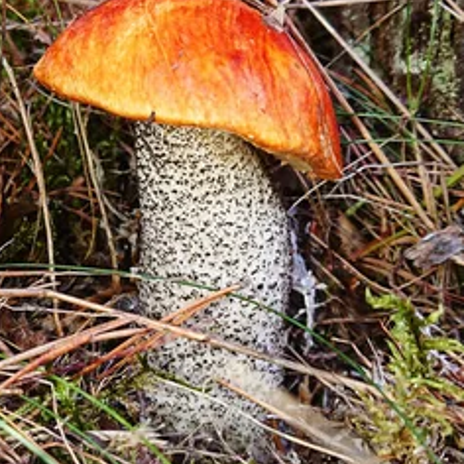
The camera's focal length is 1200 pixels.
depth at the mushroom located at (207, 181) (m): 0.33
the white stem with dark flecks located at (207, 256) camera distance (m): 0.34
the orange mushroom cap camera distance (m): 0.29
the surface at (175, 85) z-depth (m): 0.29
